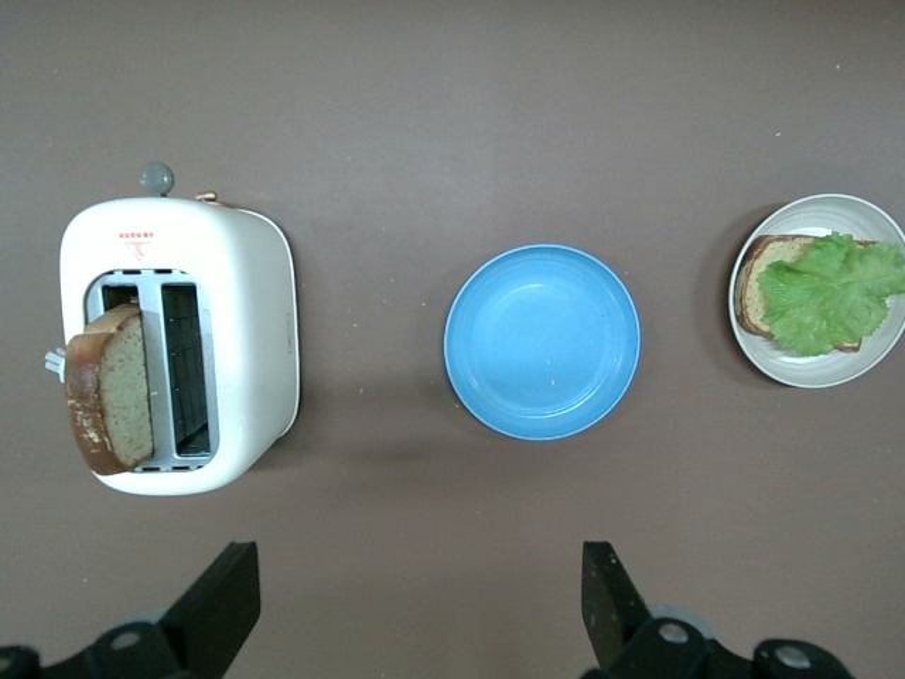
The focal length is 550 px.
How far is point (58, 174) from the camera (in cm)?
52.5
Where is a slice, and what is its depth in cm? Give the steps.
Location: (105, 378)
Opposite edges: (100, 317), (114, 472)
Size in the image = sqrt((114 - 100)^2 + (472 - 317)^2) = 156 px
Actual size ≈ 10.3 cm
Distance from the camera = focal length * actual size / size in the image = 550 * 10.3 / 156 = 36.3 cm
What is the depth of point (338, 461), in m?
0.581
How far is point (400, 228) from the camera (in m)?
0.549
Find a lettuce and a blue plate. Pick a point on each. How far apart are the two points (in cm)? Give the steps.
Lettuce: pixel (825, 297), depth ≈ 54.2 cm
Blue plate: pixel (542, 343), depth ≈ 56.7 cm
Gap in the image plane ≈ 28.3 cm
Depth gap = 56.7 - 54.2 = 2.5 cm
Straight-line distance = sqrt(gap in the image plane^2 + depth gap^2) = sqrt(28.3^2 + 2.5^2) = 28.4 cm
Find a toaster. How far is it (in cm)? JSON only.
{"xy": [205, 265], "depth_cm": 38.8}
